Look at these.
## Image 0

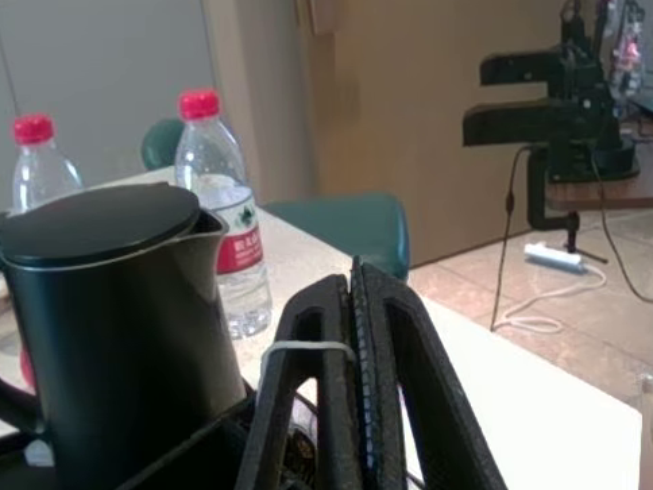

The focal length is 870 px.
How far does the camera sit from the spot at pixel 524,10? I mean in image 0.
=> 2.85 m or so.
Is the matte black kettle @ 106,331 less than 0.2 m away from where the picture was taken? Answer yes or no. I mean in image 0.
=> No.
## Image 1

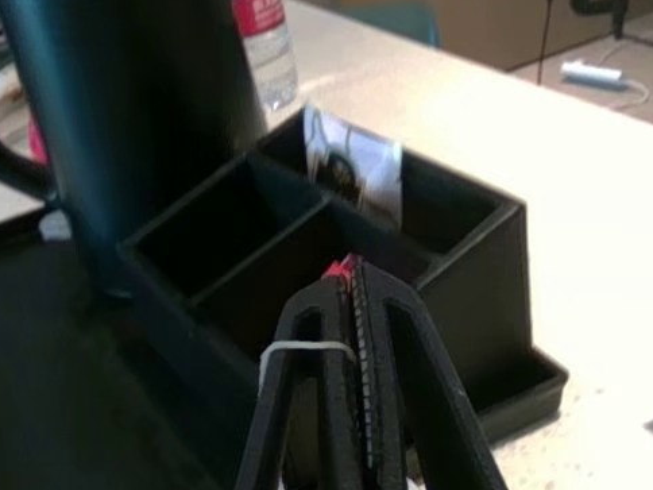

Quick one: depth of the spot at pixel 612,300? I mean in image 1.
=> Its depth is about 0.42 m.
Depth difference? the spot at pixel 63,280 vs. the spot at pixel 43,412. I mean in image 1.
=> Looks like 0.12 m.
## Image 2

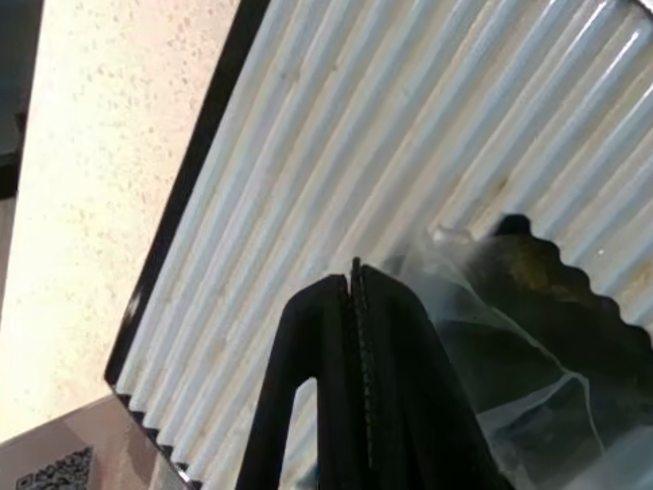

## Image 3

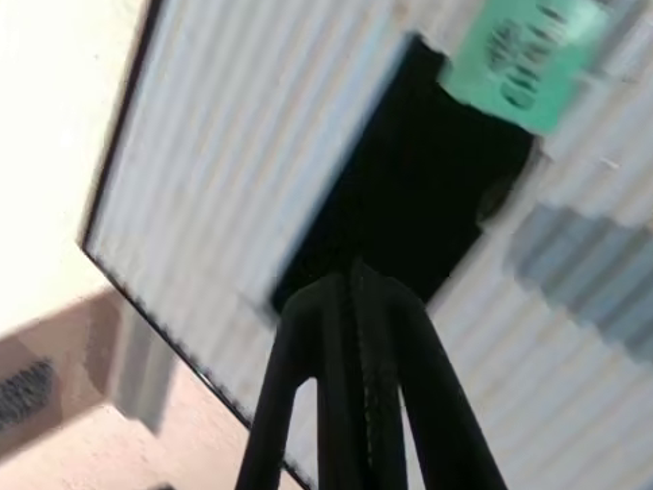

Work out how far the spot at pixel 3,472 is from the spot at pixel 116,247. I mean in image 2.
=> Around 0.12 m.
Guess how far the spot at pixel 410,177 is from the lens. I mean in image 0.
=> Close to 2.88 m.
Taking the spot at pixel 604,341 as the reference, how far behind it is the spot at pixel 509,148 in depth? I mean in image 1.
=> I'd say 0.19 m.
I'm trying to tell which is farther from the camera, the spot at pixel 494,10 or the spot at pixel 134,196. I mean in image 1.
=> Looks like the spot at pixel 494,10.
